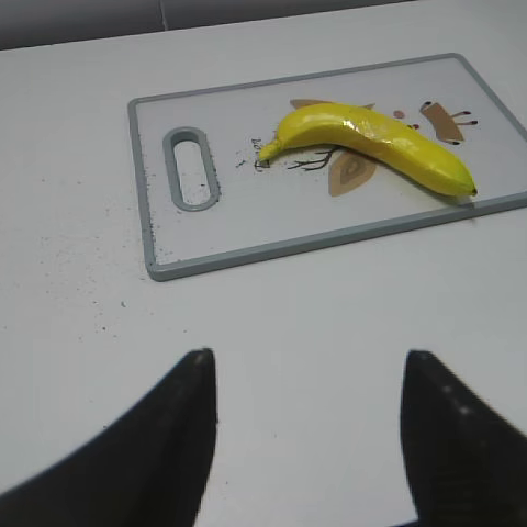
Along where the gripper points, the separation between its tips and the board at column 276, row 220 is 32.5 cm.
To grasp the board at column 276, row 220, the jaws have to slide left.
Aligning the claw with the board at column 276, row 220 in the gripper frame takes 2.4 cm to the left and 6.2 cm down.
